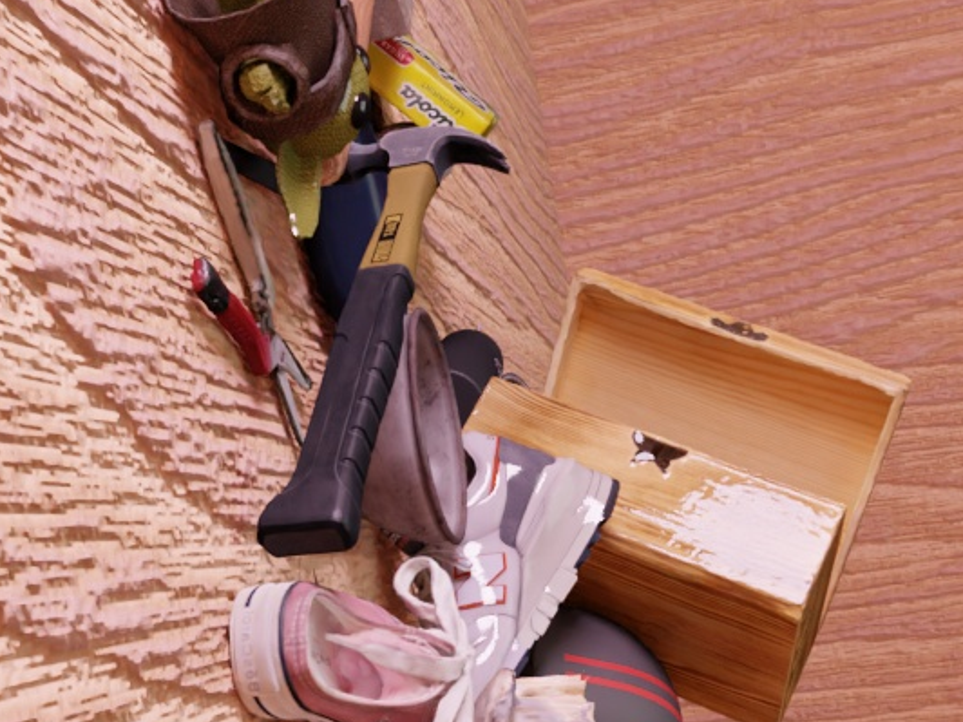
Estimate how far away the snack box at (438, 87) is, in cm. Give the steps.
Edges: (377, 41), (486, 137)
Real size parallel to the image plane ≈ 11.2 cm
Size in pixels = sqrt((486 - 377)^2 + (137 - 41)^2) = 145 px
Focal length ≈ 1660 px
Depth = focal length * real size / size in pixels = 1660 * 11.2 / 145 = 128.2 cm
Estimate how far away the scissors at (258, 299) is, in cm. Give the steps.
Edges: (198, 137), (302, 438)
Real size parallel to the image plane ≈ 16.2 cm
Size in pixels = sqrt((302 - 198)^2 + (438 - 137)^2) = 318 px
Depth = focal length * real size / size in pixels = 1660 * 16.2 / 318 = 84.6 cm
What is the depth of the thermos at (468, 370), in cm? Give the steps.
Edges: (445, 335), (466, 422)
Real size parallel to the image plane ≈ 7.3 cm
Size in pixels = sqrt((466 - 445)^2 + (422 - 335)^2) = 89 px
Depth = focal length * real size / size in pixels = 1660 * 7.3 / 89 = 136.2 cm
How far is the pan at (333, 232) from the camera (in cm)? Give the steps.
Edges: (229, 139), (337, 317)
Real size parallel to the image plane ≈ 12.6 cm
Size in pixels = sqrt((337 - 229)^2 + (317 - 139)^2) = 208 px
Depth = focal length * real size / size in pixels = 1660 * 12.6 / 208 = 100.6 cm
